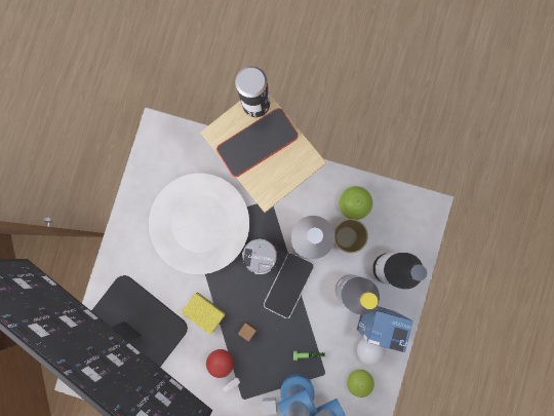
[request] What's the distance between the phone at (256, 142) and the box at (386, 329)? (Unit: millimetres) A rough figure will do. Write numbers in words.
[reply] four hundred sixty-four millimetres
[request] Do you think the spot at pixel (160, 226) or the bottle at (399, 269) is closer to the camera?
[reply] the bottle at (399, 269)
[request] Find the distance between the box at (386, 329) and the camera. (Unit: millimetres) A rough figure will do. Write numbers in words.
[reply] one thousand sixty-six millimetres
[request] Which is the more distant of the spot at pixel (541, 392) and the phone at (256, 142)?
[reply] the spot at pixel (541, 392)
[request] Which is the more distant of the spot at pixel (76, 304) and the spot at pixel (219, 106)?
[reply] the spot at pixel (219, 106)
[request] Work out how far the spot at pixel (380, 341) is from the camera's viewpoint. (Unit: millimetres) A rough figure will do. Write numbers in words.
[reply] one thousand sixty-four millimetres
